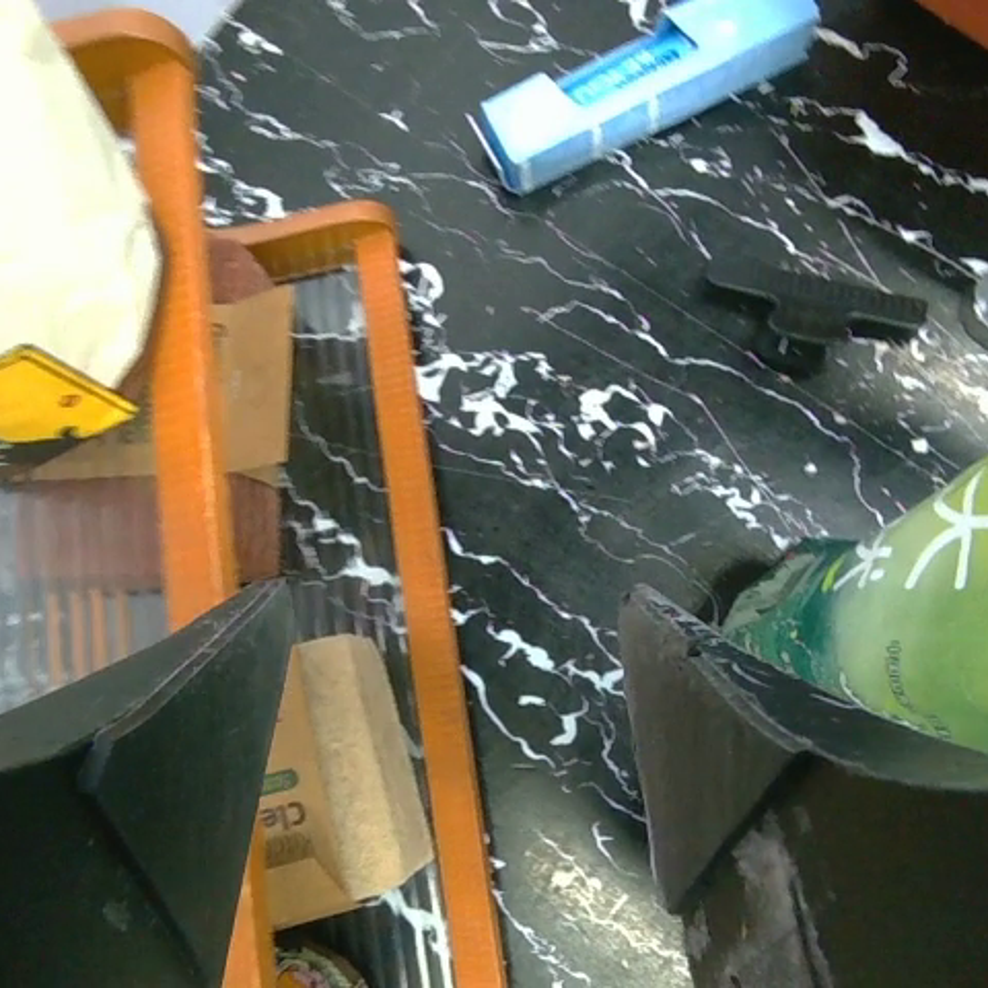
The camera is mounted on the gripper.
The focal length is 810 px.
1. Need to know: does aligning with the blue box at pixel (x=711, y=50) require a leftward move of the jaws? Yes or no?
No.
2. From the tips of the fingers, how far forward along the approach axis is the blue box at pixel (x=711, y=50), in centimeters? A rough figure will do. Spell it out.
Thirty-three centimetres.
